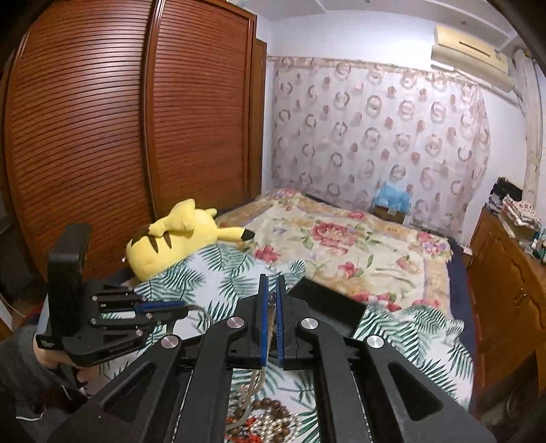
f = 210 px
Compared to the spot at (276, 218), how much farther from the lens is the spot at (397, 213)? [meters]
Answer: Approx. 0.36 m
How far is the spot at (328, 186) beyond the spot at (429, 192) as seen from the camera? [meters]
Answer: Approx. 0.59 m
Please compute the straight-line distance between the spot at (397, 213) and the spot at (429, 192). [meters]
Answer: Approx. 0.42 m
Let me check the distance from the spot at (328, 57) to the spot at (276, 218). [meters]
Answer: Approx. 1.77 m
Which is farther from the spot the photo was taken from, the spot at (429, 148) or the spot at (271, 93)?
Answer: The spot at (271, 93)
